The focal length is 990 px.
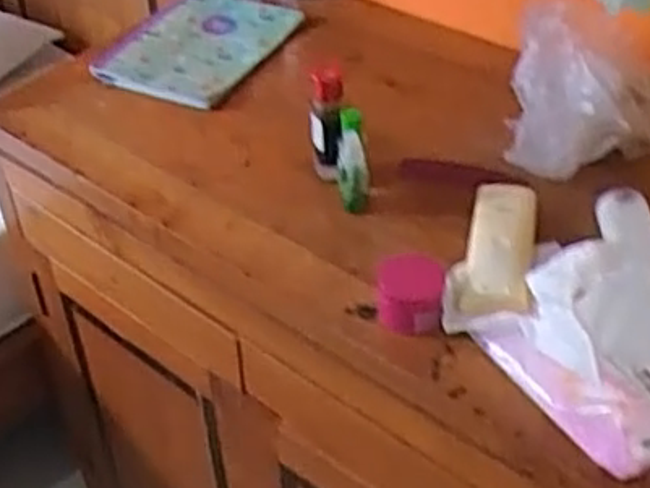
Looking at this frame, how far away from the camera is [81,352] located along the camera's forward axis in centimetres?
118.5

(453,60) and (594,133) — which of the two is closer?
(594,133)

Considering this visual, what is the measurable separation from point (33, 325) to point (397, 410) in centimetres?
64.8

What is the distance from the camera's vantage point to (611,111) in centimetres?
90.2

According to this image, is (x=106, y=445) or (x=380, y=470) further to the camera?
(x=106, y=445)

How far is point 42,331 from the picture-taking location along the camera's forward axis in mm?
1270

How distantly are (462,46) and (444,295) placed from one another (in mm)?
451

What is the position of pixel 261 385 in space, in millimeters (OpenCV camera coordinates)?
(-58, 128, 915)

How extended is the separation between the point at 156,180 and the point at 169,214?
0.076 metres

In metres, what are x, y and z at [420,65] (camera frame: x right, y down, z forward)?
(0.106, -0.198, 1.102)

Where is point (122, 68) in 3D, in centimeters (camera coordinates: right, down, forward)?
(-22.4, -19.3, 107.6)

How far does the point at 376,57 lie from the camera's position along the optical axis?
43.69 inches

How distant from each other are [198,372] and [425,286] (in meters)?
0.319

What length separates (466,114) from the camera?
1.091 m

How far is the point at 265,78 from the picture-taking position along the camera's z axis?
1120 mm

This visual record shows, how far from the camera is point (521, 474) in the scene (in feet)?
2.415

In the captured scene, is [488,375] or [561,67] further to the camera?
[561,67]

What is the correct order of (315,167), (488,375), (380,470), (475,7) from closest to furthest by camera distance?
(488,375) < (380,470) < (315,167) < (475,7)

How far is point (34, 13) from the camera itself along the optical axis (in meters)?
1.521

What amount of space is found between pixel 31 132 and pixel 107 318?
216 mm

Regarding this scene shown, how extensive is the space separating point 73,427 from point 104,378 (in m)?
0.216

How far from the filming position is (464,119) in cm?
109.3

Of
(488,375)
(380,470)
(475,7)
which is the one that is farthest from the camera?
(475,7)
